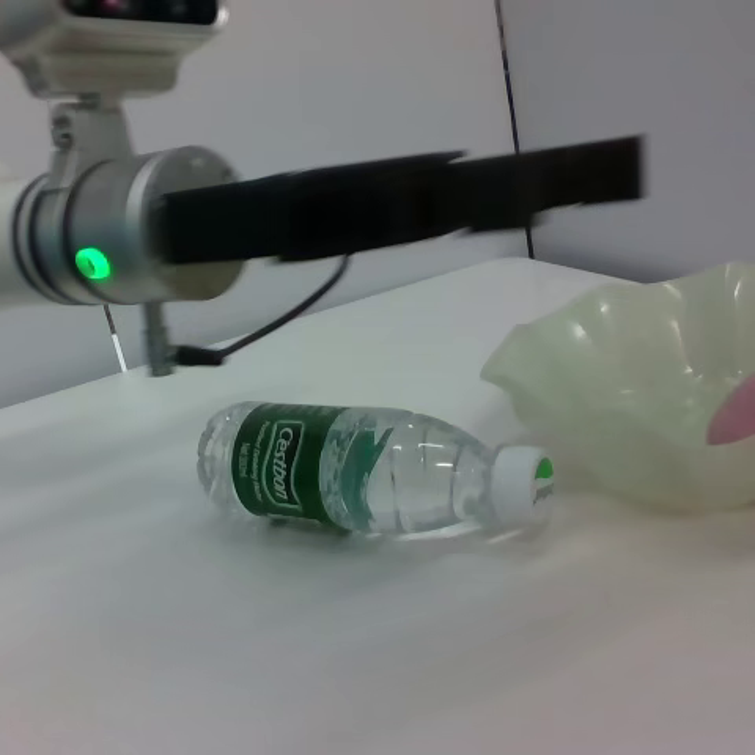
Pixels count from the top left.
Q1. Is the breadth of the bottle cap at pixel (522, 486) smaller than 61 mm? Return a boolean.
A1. true

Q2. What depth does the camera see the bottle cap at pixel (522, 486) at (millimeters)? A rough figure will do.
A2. approx. 402 mm

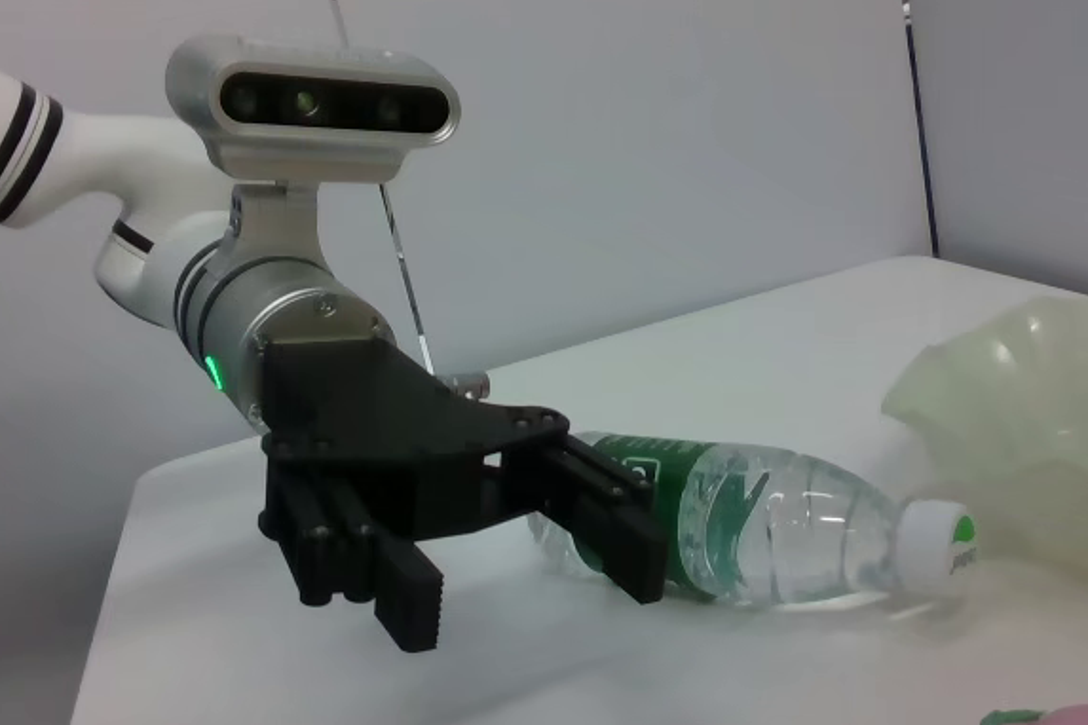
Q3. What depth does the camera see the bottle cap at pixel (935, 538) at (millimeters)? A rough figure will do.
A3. approx. 392 mm

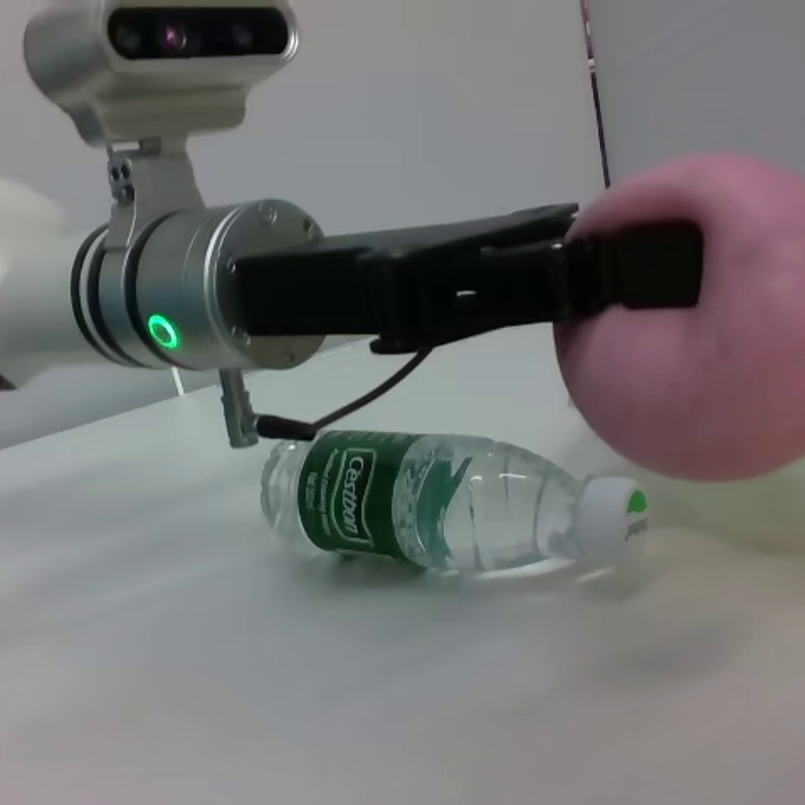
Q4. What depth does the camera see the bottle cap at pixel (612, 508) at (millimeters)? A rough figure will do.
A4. approx. 400 mm

